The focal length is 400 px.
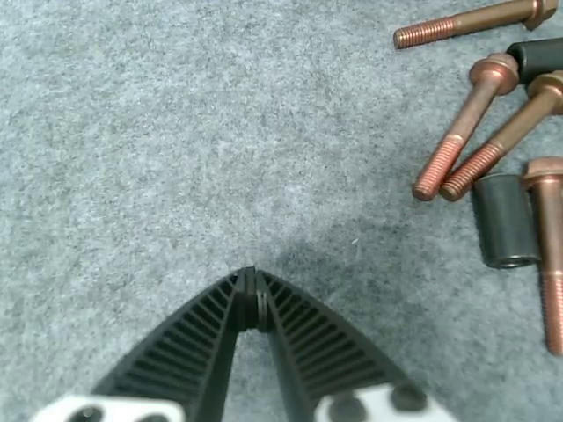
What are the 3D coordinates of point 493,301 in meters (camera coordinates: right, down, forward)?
(0.082, 0.035, 0.153)

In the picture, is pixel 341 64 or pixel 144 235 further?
pixel 341 64

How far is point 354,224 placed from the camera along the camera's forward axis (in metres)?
0.169

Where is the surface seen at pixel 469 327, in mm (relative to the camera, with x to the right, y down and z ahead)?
(71, 44, 150)

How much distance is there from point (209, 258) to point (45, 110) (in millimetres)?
120

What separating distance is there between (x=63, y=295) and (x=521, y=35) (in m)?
0.246

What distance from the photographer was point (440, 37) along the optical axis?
197 mm

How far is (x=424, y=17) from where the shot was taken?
0.208m

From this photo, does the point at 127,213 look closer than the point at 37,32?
Yes

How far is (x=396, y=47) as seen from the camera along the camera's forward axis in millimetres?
201

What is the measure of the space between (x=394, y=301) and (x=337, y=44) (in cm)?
13.2

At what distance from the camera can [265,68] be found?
203mm

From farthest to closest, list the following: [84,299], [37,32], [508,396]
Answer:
[37,32] → [84,299] → [508,396]

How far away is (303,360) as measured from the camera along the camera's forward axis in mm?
88

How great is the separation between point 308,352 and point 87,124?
166 mm

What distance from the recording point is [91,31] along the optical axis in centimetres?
22.2

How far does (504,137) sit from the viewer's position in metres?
0.167

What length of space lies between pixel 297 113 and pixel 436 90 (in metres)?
0.067

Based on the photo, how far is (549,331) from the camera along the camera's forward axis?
5.68 inches

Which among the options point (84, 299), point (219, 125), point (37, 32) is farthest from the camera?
point (37, 32)

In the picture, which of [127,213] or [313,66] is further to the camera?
[313,66]

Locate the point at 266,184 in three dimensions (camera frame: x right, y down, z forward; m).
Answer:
(-0.006, -0.012, 0.179)

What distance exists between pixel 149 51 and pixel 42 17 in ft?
0.242
